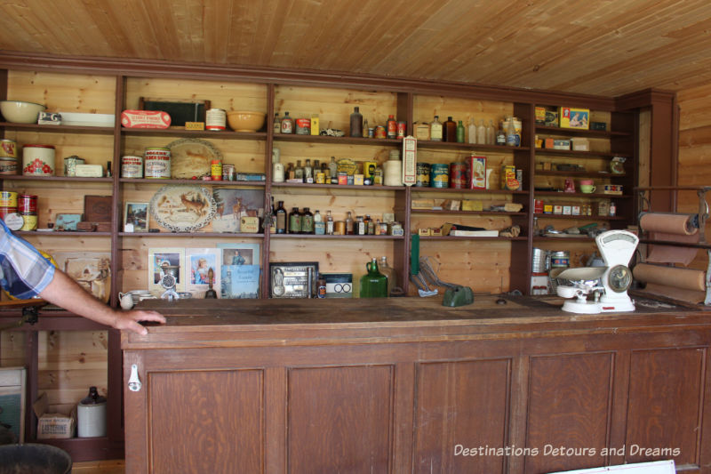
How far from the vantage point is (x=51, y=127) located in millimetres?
3557

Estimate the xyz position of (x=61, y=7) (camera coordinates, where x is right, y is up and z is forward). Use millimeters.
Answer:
(-1628, 1271, 2744)

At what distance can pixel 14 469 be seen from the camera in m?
2.35

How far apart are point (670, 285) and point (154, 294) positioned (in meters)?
3.51

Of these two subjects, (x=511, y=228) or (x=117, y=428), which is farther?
(x=511, y=228)

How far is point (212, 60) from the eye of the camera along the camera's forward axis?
3.59m

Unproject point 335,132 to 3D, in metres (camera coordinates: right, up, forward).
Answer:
(-0.16, 0.82, 3.89)

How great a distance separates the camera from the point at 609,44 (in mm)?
3225

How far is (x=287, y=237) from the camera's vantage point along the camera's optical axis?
149 inches

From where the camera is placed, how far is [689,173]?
4.20 metres

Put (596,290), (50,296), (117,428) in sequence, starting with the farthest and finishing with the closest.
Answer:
1. (117,428)
2. (596,290)
3. (50,296)

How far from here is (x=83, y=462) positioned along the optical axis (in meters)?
3.49

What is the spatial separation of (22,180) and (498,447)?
12.1 ft

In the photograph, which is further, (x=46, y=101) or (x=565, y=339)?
(x=46, y=101)

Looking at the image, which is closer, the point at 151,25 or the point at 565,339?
the point at 565,339

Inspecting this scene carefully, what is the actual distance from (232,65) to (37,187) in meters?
1.73

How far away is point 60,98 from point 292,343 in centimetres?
299

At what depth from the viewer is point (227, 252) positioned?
3.97 metres

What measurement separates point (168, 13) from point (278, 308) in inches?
70.7

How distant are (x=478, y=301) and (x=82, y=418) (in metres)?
2.90

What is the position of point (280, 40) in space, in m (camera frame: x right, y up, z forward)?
(-0.49, 1.27, 3.21)

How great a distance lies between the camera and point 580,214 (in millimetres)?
4438

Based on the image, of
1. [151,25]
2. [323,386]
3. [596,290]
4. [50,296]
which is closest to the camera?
[50,296]
